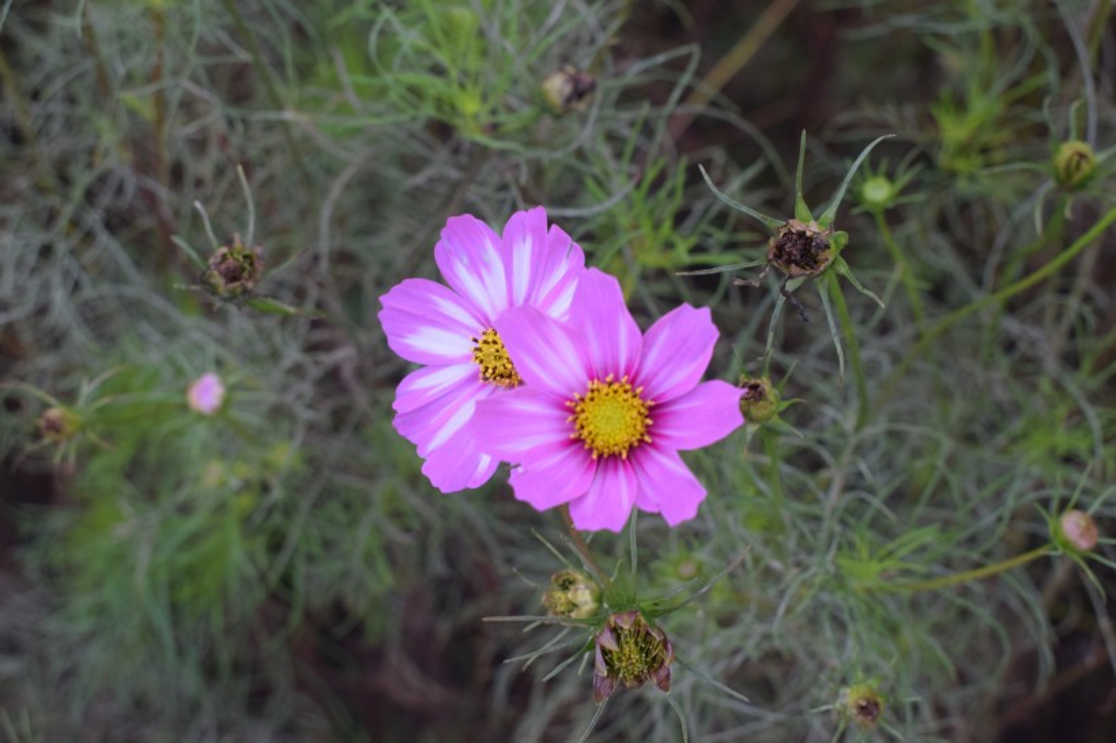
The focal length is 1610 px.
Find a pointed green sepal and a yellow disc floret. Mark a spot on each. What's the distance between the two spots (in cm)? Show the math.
Pointed green sepal: at (845, 184), depth ≈ 33.8 cm
Yellow disc floret: at (611, 417), depth ≈ 37.6 cm
Difference across the image ≈ 6.9 cm
Depth difference = 37.6 - 33.8 = 3.8 cm
Distance = √(difference across the image² + depth difference²) = √(6.9² + 3.8²) = 7.9 cm
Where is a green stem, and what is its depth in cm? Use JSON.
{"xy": [976, 572], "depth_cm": 40.5}
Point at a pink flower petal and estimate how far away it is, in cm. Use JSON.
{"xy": [540, 263], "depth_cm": 38.0}
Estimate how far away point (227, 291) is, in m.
0.408
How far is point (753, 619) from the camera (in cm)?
46.5
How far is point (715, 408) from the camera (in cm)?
35.2
